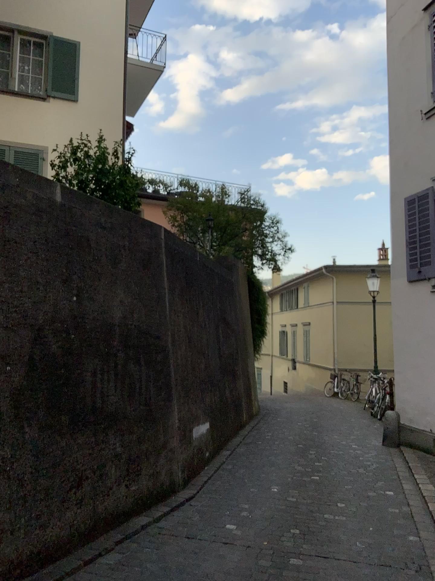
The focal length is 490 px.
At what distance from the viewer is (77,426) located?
364 centimetres

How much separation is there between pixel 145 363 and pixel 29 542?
190 centimetres

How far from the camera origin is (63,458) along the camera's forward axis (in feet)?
11.3

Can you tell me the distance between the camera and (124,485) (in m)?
4.10

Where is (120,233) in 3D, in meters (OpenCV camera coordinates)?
(-0.90, -0.50, 4.46)

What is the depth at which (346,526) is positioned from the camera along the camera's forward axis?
4.11 metres

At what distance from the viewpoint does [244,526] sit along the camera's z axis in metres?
4.03

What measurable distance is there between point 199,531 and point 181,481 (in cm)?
109

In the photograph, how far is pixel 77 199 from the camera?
13.1 ft

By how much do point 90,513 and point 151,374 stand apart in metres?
1.43

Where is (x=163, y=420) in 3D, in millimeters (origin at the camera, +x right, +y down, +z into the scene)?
(-551, 1305, 4852)

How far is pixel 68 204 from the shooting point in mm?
3848

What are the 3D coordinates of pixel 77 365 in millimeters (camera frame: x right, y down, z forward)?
(-1078, 583, 3711)

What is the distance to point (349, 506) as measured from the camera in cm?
461

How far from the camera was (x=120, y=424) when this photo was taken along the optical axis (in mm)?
4168
